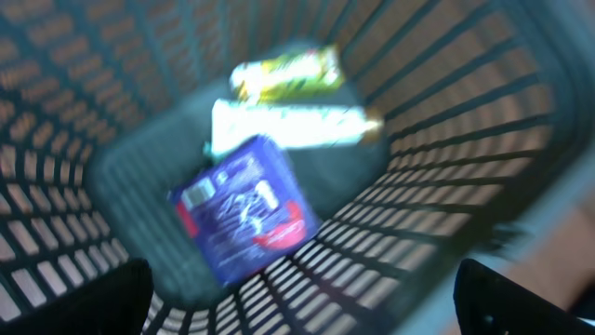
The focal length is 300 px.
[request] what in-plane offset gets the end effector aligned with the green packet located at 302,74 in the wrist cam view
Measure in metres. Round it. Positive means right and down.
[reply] (0.00, -0.01)
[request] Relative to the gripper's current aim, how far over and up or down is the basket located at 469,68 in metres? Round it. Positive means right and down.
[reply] (0.16, -0.03)
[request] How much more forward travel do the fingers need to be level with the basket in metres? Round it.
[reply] 0.23
